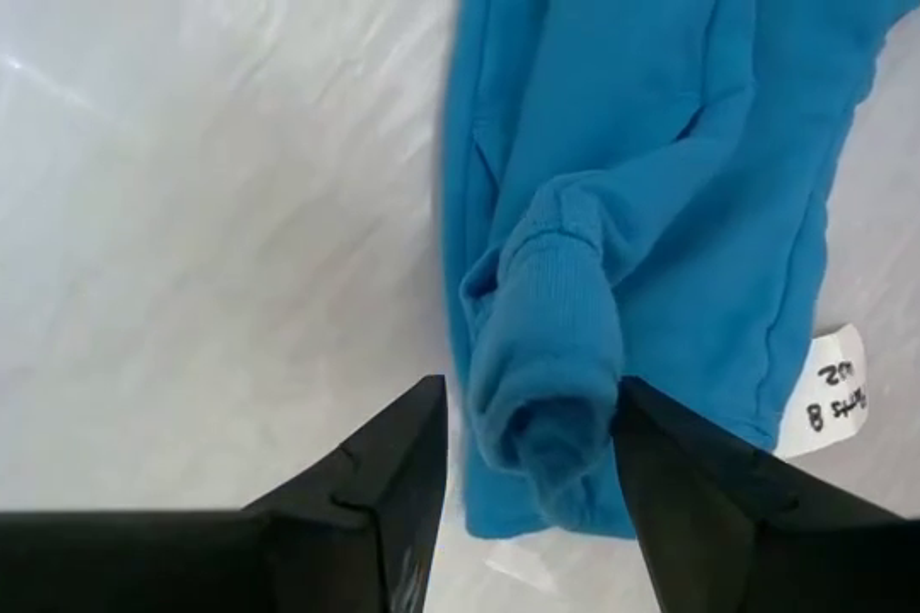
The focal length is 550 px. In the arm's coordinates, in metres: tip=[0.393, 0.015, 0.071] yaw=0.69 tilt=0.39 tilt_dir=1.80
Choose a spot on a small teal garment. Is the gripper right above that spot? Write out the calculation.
Small teal garment: at (651, 113)
Where the gripper would land: (527, 402)
Error right in the image ≈ 0.050 m
Error up in the image ≈ 0.074 m
Image right, in the arm's axes = (cos(yaw), sin(yaw)) = (cos(0.69), sin(0.69)) = (0.771, 0.637)
Image up, in the arm's axes = (-sin(yaw), cos(yaw)) = (-0.637, 0.771)
Move = error right × image right + error up × image up = 0.050 × (0.771, 0.637) + 0.074 × (-0.637, 0.771) = (-0.009, 0.089) m
Goal = tip + move = (0.393, 0.015) + (-0.009, 0.089) = (0.384, 0.104) m
Length of the move = √((-0.009)² + 0.089²) = 0.089 m
Lined up (within 0.02 m)? 0.089 ≥ 0.02, so no
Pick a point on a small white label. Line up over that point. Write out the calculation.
Small white label: at (825, 414)
Where the gripper would land: (527, 402)
Error right in the image ≈ 0.122 m
Error up in the image ≈ -0.019 m
Image right, in the arm's axes = (cos(yaw), sin(yaw)) = (cos(0.69), sin(0.69)) = (0.771, 0.637)
Image up, in the arm's axes = (-sin(yaw), cos(yaw)) = (-0.637, 0.771)
Move = error right × image right + error up × image up = 0.122 × (0.771, 0.637) + (-0.019) × (-0.637, 0.771) = (0.106, 0.063) m
Goal = tip + move = (0.393, 0.015) + (0.106, 0.063) = (0.499, 0.078) m
Length of the move = √(0.106² + 0.063²) = 0.123 m
Already lined up (within 0.02 m)? 0.123 ≥ 0.02, so no
